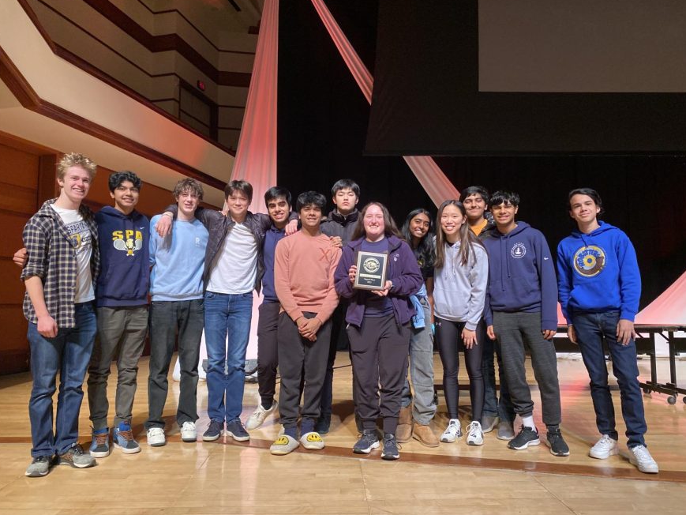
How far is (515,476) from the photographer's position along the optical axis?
2.03m

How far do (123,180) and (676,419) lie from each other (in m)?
3.66

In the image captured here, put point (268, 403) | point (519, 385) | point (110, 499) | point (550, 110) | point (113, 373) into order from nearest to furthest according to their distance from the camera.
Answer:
point (110, 499) → point (519, 385) → point (268, 403) → point (550, 110) → point (113, 373)

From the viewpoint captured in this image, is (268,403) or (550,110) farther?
(550,110)

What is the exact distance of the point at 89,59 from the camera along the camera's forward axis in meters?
6.01

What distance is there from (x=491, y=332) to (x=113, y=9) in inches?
260

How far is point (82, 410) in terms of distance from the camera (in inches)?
128

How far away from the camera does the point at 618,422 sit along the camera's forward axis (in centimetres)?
295

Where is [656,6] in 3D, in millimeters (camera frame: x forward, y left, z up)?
(4055, -2706, 2164)

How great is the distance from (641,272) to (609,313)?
4.54m

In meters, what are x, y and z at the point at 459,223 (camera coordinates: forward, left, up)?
(2.58, -0.63, 0.19)

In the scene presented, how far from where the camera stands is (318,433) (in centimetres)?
262

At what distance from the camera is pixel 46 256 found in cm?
204

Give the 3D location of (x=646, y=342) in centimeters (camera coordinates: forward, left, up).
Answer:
(421, -270, -76)

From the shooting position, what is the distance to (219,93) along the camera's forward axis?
27.8 ft

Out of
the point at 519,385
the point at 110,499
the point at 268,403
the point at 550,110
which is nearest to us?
the point at 110,499

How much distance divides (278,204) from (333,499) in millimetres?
1576

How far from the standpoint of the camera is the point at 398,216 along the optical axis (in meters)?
6.01

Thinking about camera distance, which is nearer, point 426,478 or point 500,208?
point 426,478

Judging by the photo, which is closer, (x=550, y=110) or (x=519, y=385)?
(x=519, y=385)

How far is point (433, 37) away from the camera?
4.18 meters

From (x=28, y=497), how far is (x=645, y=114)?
484 centimetres

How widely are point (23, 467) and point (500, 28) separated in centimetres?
460
